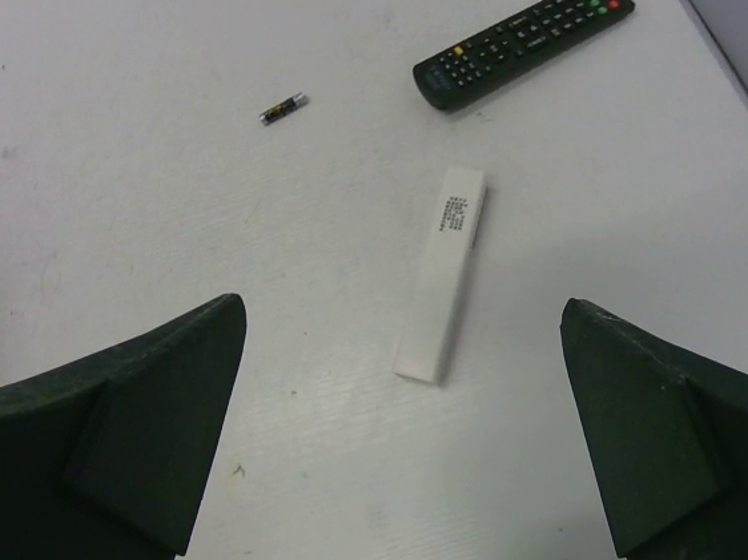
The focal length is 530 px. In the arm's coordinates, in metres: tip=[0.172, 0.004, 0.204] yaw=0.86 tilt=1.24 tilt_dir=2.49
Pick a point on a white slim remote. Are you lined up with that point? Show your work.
White slim remote: pixel (443, 272)
Spot straight below the gripper: (461, 385)
Offset right in the image ≈ -0.007 m
Offset up in the image ≈ 0.071 m
Image right, in the arm's axes = (cos(yaw), sin(yaw)) = (cos(0.86), sin(0.86)) = (0.652, 0.758)
Image up, in the arm's axes = (-sin(yaw), cos(yaw)) = (-0.758, 0.652)
Move = offset right * image right + offset up * image up = -0.007 * (0.652, 0.758) + 0.071 * (-0.758, 0.652) = (-0.058, 0.041) m
Goal = tip + move = (0.172, 0.004) + (-0.058, 0.041) = (0.114, 0.045) m
Distance to move = sqrt((-0.058)^2 + 0.041^2) = 0.071 m
Lined up (within 0.02 m)? 0.071 >= 0.02, so no
